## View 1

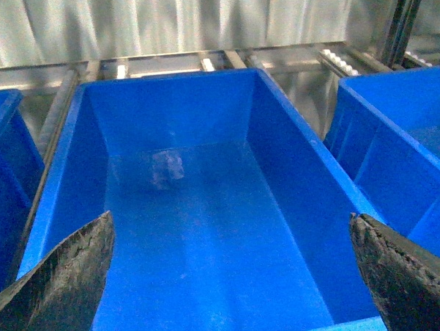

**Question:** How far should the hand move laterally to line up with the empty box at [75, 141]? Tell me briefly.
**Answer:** Maybe 214 mm to the left.

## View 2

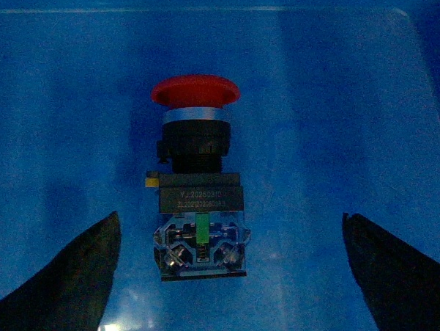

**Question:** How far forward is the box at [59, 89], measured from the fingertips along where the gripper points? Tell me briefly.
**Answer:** Still 73 mm.

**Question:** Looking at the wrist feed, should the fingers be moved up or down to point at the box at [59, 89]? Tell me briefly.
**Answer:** Up, in its own frame.

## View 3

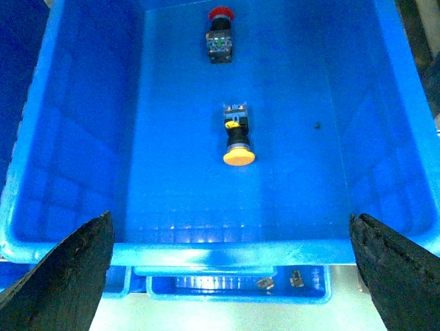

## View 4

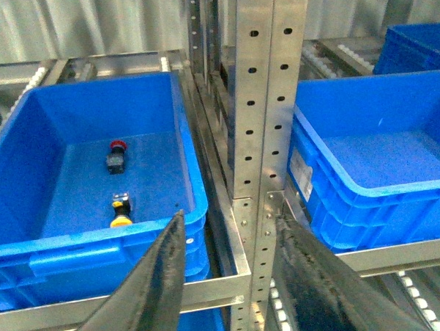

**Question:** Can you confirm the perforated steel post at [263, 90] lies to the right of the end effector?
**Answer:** yes

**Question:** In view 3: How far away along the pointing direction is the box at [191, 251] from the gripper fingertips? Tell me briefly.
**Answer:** It's 65 mm.

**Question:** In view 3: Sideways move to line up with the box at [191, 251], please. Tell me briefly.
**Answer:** About 18 mm to the left.

